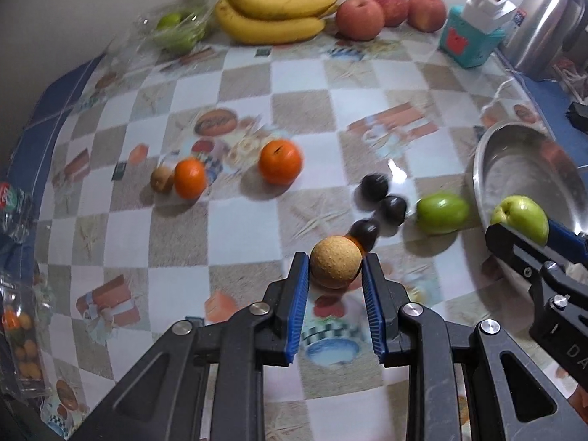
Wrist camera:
If the steel bowl @ (518, 160) had to be moved to sit on the centre marker, should it go left or right?
Left
In a horizontally flipped, selfie-style version of this photo, is the steel bowl @ (518, 160) on the right or left?
Left
